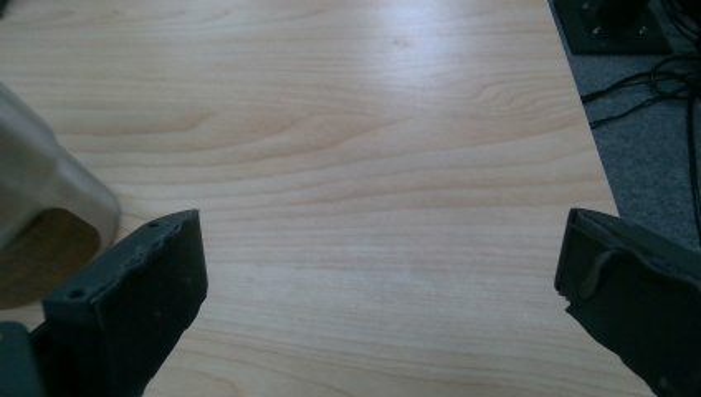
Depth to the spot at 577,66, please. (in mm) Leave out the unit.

1181

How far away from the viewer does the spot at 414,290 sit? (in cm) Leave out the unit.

14.3

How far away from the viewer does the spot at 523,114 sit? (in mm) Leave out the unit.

186

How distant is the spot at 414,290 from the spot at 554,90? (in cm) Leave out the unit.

13.8

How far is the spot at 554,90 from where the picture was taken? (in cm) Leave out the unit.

19.4

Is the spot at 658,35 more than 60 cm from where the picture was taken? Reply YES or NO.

YES.

